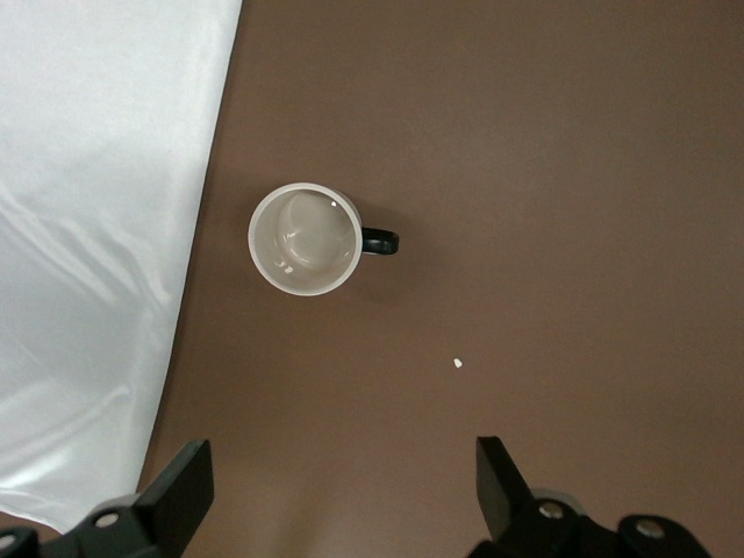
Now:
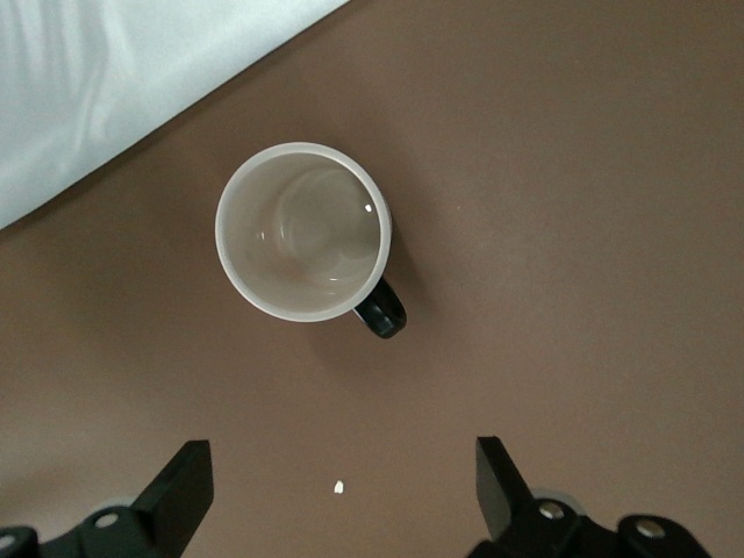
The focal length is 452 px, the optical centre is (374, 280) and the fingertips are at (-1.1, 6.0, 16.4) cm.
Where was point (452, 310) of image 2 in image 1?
[420, 209]
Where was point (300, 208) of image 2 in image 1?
[295, 233]
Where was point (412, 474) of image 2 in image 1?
[489, 319]
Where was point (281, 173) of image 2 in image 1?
[270, 220]
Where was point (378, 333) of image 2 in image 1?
[387, 253]
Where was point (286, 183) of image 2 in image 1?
[276, 223]
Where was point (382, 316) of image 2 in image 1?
[381, 243]
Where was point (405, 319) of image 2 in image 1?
[396, 235]
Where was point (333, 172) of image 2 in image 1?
[294, 199]
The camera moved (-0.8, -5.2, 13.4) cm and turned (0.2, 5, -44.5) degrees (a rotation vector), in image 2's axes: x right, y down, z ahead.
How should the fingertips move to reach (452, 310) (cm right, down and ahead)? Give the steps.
Match in image 1: (420, 209)
Lens distortion: small
Without the rotation = (420, 209) rotated by (-0.2, -5, 44.5) degrees = (420, 249)
Disparity in y = 249 - 310 = -61 px
Pixels from centre = 249 - 280 = -31 px
Depth = (focal length * move down - pixels from centre * move ahead) / disparity = (452 * (-5.2) - (-31) * 13.4) / (-61) = (-2350.4 - (-415.4)) / (-61) = -1935 / (-61) = 31.7 cm
Right of the camera = (x - centre x) * depth / focal length = (452 - 374) * 31.7 / 452 = 5.5 cm
Down from the camera = (y - centre y) * depth / focal length = (310 - 280) * 31.7 / 452 = 2.1 cm
From the fingertips = (right, down, depth) - fingertips = (5.5, 2.1, 31.7) - (-1.1, 6.0, 16.4) = (6.6, -3.9, 15.3) cm
Is that point where the fingertips would close? no
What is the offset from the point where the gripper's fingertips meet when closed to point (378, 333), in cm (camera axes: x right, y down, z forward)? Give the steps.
Match in image 1: (387, 253)
Lens distortion: small
Without the rotation = (387, 253) rotated by (-0.2, -5, 44.5) degrees = (366, 257)
Disparity in y = 257 - 333 = -76 px
Pixels from centre = 257 - 280 = -23 px
Depth = (focal length * move down - pixels from centre * move ahead) / disparity = (452 * (-5.2) - (-23) * 13.4) / (-76) = (-2350.4 - (-308.2)) / (-76) = -2042.2 / (-76) = 26.9 cm
Right of the camera = (x - centre x) * depth / focal length = (378 - 374) * 26.9 / 452 = 0.2 cm
Down from the camera = (y - centre y) * depth / focal length = (333 - 280) * 26.9 / 452 = 3.2 cm
From the fingertips = (right, down, depth) - fingertips = (0.2, 3.2, 26.9) - (-1.1, 6.0, 16.4) = (1.3, -2.8, 10.5) cm
Is that point where the fingertips would close? no
